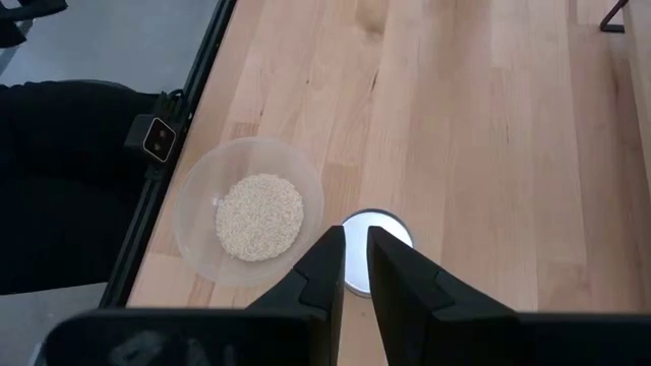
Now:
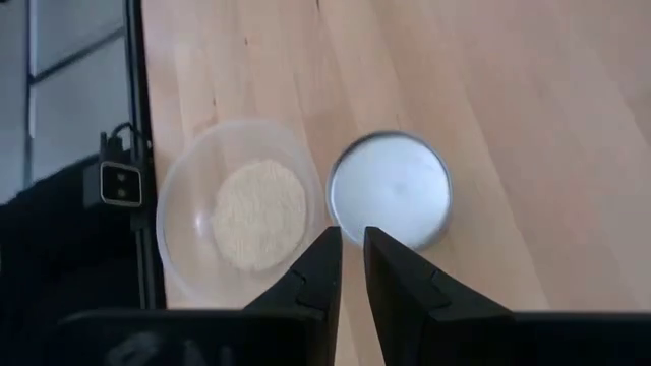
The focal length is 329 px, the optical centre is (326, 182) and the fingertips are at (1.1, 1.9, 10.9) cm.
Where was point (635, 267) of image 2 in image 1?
out of view
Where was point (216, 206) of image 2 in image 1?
[228, 194]
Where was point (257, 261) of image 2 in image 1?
[243, 252]
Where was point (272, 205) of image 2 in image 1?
[274, 215]
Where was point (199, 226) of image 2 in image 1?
[208, 202]
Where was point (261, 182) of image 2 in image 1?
[273, 194]
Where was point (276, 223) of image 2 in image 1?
[271, 229]
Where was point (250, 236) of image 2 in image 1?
[246, 229]
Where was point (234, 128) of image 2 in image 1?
[269, 144]
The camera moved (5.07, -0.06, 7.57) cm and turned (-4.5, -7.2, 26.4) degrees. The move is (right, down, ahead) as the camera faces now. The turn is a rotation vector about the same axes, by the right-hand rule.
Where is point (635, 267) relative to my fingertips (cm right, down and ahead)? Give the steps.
Same point in image 1: out of view, so can't triangulate
Depth by eye ≈ 20.8 cm
Right of the camera ≈ 19.8 cm
Down from the camera ≈ 5.5 cm
Offset = (right, down, depth) − fingertips = (19.8, 5.5, 20.8) − (1.1, 1.9, 10.9) = (18.7, 3.6, 9.9) cm
Would closing now pinch that exact spot? no
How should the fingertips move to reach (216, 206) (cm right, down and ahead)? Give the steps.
Same point in image 1: (228, 194)
Lens distortion: small
Without the rotation = (228, 194) rotated by (4.5, 7.2, -26.4) degrees = (280, 201)
Shift in x = 280 − 216 = 64 px
Pixels from centre = 280 − 326 = -46 px
Depth = (focal length × move right − pixels from centre × move ahead) ÷ shift = (329 × 5.07 − (-46) × 7.57) ÷ 64 = (1668.03 − (-348.22)) ÷ 64 = 2016.25 ÷ 64 = 31.5 cm
Right of the camera = (x − centre x) × depth ÷ focal length = (216 − 326) × 31.5 ÷ 329 = -10.5 cm
Down from the camera = (y − centre y) × depth ÷ focal length = (206 − 182) × 31.5 ÷ 329 = 2.3 cm
Offset = (right, down, depth) − fingertips = (-10.5, 2.3, 31.5) − (1.1, 1.9, 10.9) = (-11.6, 0.4, 20.6) cm
Would closing now pinch that exact spot? no
